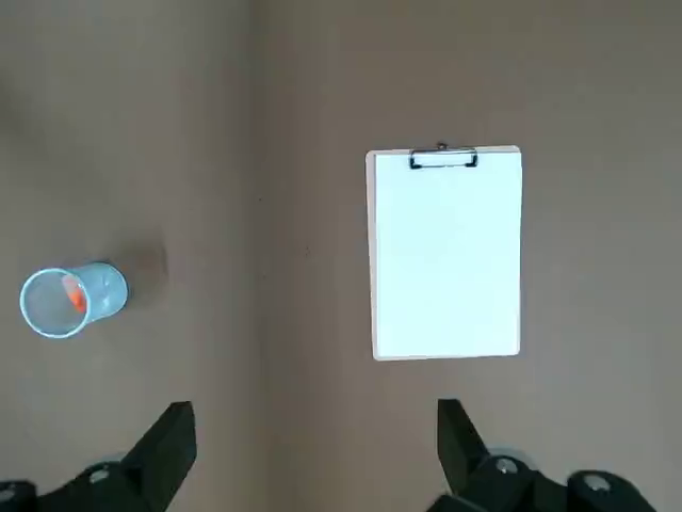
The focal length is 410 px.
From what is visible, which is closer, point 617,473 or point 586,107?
point 586,107

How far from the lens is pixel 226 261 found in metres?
0.61

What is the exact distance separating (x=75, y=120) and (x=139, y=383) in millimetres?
399

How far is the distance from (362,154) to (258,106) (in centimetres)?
16.4

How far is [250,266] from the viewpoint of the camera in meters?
0.61

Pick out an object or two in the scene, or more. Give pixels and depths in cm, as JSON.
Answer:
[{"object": "orange pencil", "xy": [71, 296], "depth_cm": 57.6}]

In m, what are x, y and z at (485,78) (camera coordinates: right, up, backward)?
(0.202, 0.254, -0.581)

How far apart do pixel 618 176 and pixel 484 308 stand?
0.27 meters

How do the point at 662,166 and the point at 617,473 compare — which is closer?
the point at 662,166

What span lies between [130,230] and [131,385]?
23.6 centimetres

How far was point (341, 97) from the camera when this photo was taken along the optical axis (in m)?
0.58

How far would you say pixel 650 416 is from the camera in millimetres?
627

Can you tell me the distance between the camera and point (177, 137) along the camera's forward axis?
23.27 inches

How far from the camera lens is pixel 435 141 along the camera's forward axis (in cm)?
59.0

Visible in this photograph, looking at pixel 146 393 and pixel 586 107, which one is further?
pixel 146 393

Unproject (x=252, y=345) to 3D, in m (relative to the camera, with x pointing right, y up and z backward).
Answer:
(-0.136, -0.131, -0.620)

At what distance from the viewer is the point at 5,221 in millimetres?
604

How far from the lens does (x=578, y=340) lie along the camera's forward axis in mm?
616
